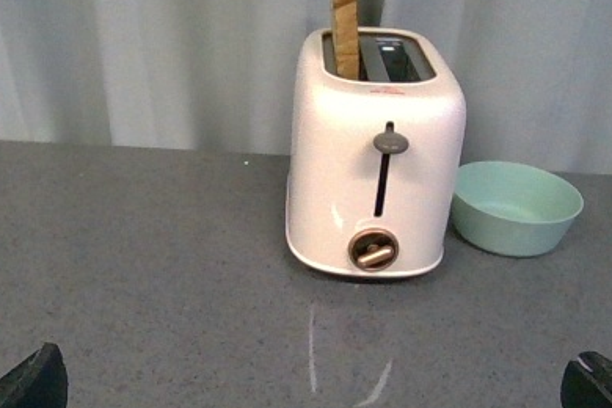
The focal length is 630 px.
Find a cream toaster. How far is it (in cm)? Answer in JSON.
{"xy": [377, 140], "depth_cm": 43.0}
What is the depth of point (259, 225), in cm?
61.4
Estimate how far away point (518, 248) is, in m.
0.56
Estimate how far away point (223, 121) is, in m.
0.74
